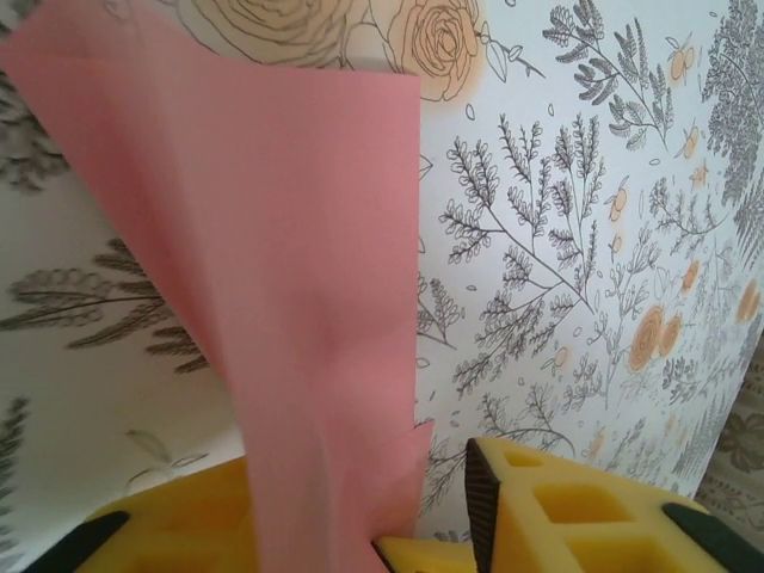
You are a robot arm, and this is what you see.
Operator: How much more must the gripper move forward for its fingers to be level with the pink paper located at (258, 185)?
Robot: 1.8 centimeters.
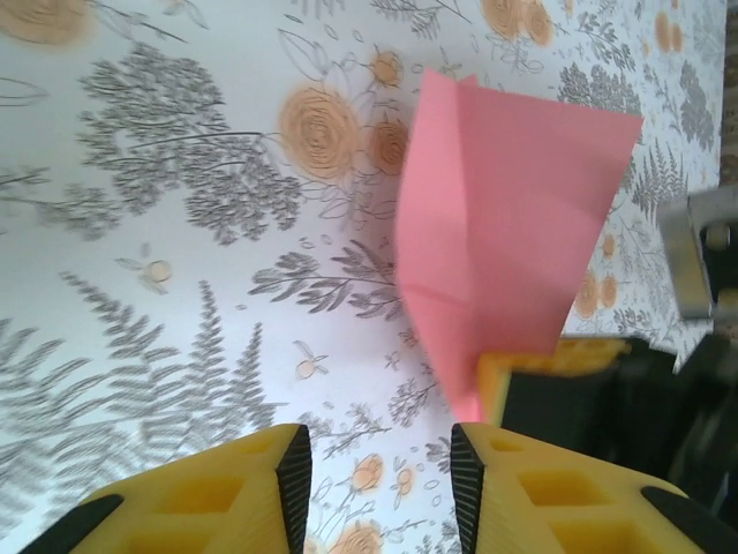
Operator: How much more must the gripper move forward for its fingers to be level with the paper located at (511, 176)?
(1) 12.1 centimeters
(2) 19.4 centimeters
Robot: (1)
